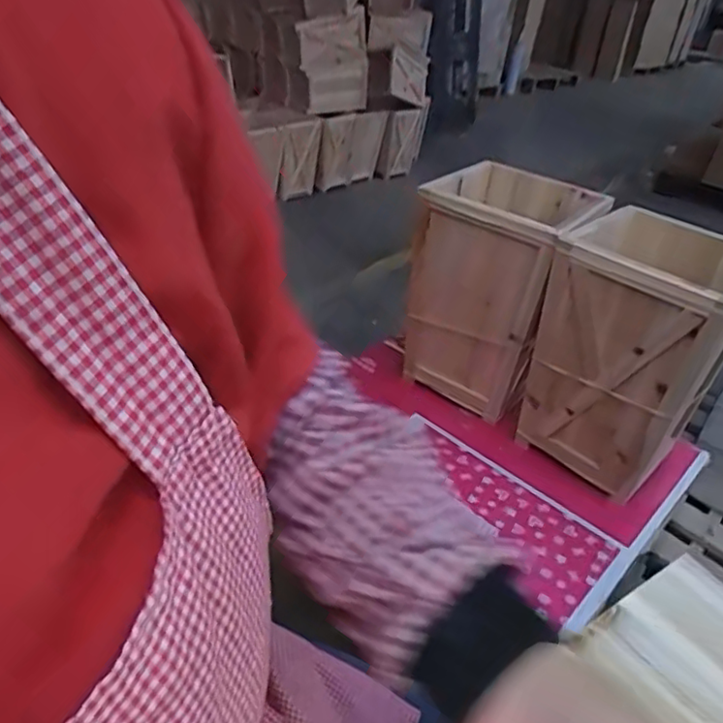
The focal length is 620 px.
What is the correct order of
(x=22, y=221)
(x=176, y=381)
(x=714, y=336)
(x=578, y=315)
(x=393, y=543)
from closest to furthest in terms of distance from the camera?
(x=22, y=221) → (x=176, y=381) → (x=393, y=543) → (x=714, y=336) → (x=578, y=315)

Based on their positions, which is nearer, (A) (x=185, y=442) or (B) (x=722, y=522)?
(A) (x=185, y=442)

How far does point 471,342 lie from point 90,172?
93.5 cm

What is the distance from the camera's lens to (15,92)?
0.537 ft

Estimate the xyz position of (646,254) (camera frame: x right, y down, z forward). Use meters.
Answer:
(0.481, -0.180, 1.051)

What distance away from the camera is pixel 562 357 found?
947 mm

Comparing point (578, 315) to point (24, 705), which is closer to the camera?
point (24, 705)

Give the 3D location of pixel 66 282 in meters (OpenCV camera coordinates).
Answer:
(-0.081, -0.022, 0.171)

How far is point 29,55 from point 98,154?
0.03 metres

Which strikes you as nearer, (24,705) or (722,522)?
(24,705)

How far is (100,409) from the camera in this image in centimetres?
17.8

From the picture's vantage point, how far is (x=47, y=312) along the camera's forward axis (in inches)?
6.65

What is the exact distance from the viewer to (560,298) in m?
0.90

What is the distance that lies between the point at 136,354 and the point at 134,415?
0.02 metres

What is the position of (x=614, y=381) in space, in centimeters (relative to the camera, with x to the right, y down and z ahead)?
(36.7, 2.9, 90.5)

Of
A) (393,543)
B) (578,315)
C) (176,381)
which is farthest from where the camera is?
(578,315)

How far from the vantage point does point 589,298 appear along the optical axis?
87.2 cm

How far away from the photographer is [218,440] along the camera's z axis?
0.701 feet

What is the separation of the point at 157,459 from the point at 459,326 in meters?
0.92

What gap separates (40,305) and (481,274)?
2.882 ft

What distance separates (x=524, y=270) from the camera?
0.93 metres

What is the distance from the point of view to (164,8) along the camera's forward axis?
0.674 ft

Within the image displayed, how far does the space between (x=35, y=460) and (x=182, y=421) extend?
0.150 feet
